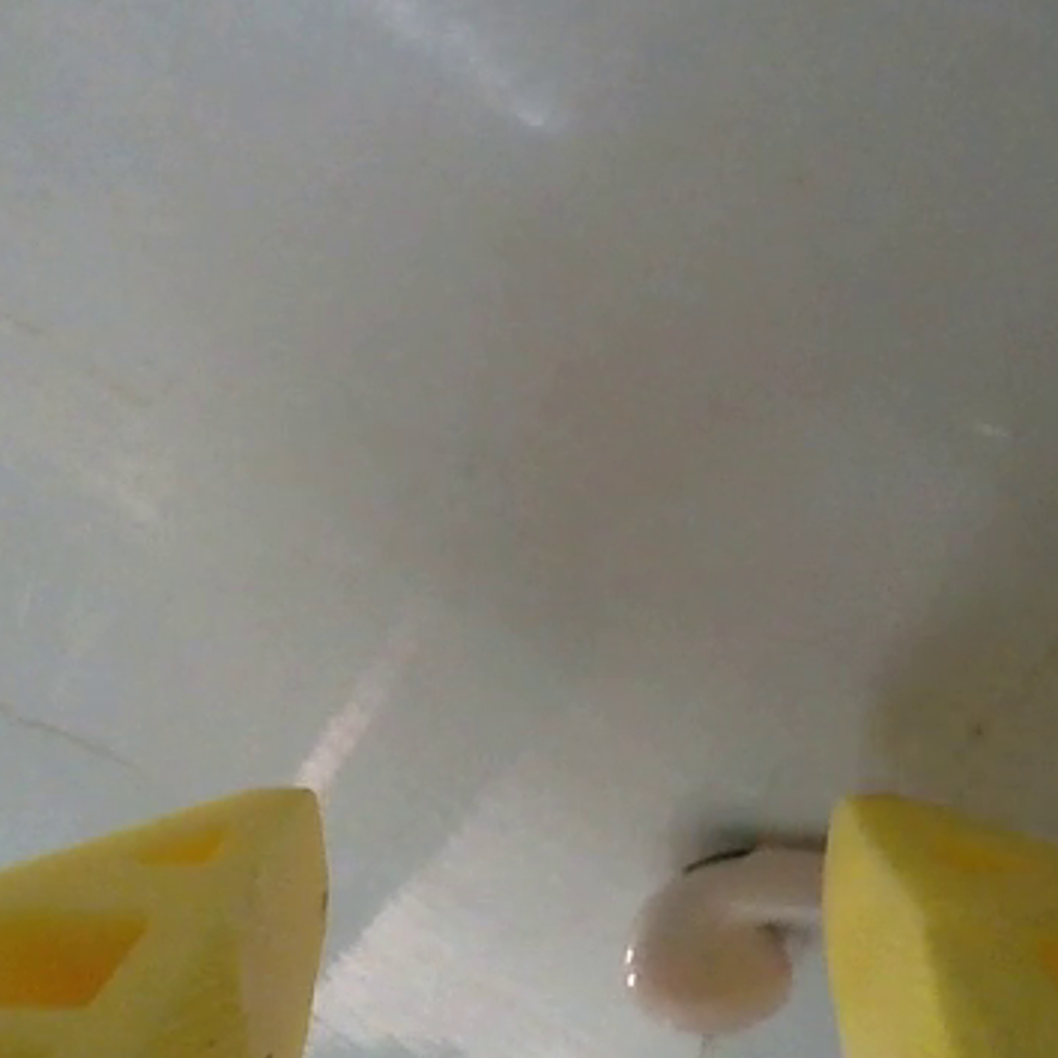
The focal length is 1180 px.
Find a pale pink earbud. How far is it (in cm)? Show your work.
Position in the image: (715, 948)
Endpoints: (635, 939), (793, 939)
Size in pixels = 793 - 635 = 158 px
Physical size ≈ 1.5 cm
Depth = focal length × physical size / size in pixels = 1180 × 1.5 / 158 = 11.2 cm
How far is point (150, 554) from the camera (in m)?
0.118
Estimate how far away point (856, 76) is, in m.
0.066
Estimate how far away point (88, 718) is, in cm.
14.3
